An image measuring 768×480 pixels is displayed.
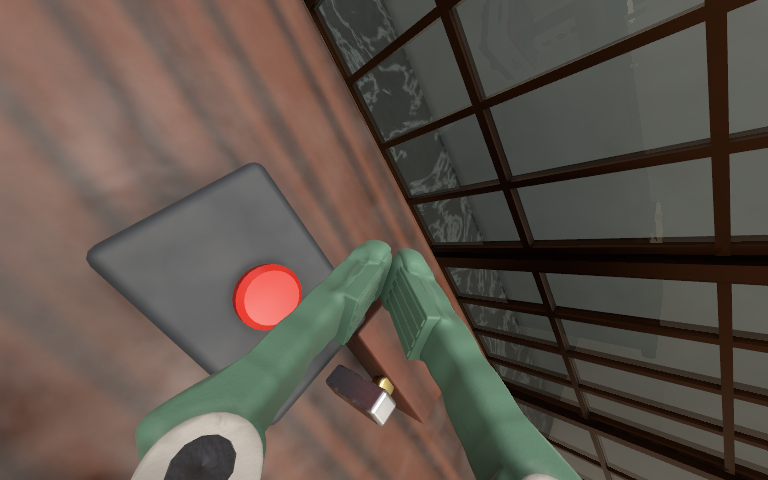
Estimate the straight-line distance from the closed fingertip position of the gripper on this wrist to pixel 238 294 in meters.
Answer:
0.104

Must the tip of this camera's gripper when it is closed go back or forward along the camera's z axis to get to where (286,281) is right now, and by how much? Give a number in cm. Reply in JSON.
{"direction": "forward", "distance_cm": 6.1}

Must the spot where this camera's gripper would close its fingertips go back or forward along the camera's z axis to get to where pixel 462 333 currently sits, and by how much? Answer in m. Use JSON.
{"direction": "back", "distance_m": 0.040}

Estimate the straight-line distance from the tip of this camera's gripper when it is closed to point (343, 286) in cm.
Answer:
4.0

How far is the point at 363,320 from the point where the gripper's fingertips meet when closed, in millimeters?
134

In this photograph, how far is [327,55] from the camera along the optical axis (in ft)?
0.961

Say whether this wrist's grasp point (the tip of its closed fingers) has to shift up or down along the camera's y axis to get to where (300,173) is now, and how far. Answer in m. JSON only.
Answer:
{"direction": "up", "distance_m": 0.076}

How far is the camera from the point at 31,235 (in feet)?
0.538

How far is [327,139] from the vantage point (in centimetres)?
29.1

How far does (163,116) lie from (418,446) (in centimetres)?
43.5

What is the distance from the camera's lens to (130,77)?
0.193 m

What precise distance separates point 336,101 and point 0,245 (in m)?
0.259

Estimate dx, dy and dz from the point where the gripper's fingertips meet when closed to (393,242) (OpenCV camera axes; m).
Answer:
(0.010, -0.011, 0.211)

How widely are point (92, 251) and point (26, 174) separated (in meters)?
0.071

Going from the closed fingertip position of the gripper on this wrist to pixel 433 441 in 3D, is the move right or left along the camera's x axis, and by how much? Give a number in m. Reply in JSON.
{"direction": "right", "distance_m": 0.065}

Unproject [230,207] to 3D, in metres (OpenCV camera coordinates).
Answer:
(-0.099, -0.021, 0.186)

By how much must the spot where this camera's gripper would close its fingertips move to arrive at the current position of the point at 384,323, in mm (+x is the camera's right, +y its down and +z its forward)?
(0, 64, 133)

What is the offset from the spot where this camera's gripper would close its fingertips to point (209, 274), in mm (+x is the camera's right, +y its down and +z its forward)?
(-109, 7, 42)

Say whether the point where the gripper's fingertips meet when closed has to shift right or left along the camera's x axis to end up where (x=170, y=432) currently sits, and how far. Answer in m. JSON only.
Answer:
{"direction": "left", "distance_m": 0.036}

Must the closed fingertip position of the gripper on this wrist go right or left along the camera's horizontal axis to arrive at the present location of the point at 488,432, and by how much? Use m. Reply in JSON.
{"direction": "right", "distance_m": 0.025}
